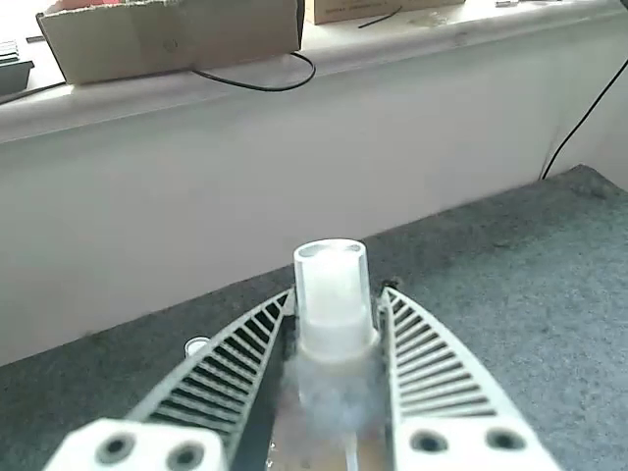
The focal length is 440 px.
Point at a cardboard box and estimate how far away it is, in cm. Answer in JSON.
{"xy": [99, 43], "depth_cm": 31.5}
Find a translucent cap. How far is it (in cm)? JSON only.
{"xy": [337, 334], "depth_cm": 11.9}
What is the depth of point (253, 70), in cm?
36.1
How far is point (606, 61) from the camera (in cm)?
59.4
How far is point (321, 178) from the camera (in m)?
0.50
